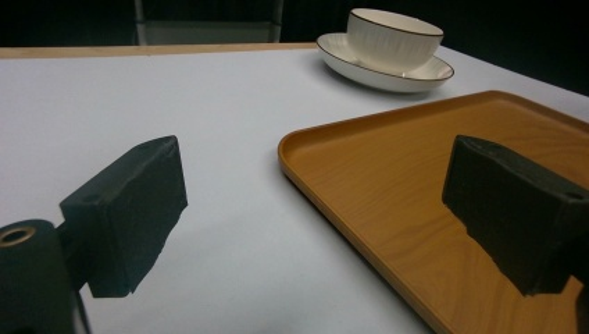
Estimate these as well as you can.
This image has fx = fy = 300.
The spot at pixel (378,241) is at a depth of 16.5 centimetres.
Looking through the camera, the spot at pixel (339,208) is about 18.2 centimetres away.
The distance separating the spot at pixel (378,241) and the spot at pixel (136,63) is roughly 30.3 centimetres.
